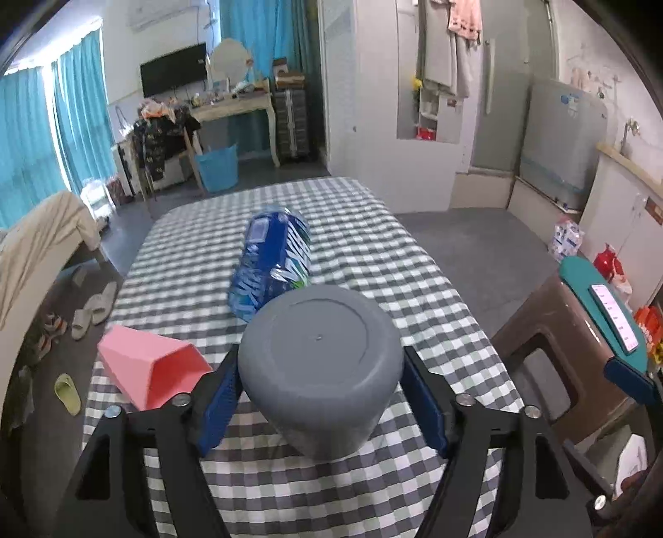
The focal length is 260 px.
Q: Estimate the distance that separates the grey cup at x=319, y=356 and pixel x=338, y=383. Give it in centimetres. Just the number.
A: 1.2
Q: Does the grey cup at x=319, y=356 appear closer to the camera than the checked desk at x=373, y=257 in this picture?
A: Yes
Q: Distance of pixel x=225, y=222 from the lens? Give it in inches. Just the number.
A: 14.4
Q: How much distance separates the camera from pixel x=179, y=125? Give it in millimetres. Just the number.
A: 1264
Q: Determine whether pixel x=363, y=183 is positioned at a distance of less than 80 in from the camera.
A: Yes
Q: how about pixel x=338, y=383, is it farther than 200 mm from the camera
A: No
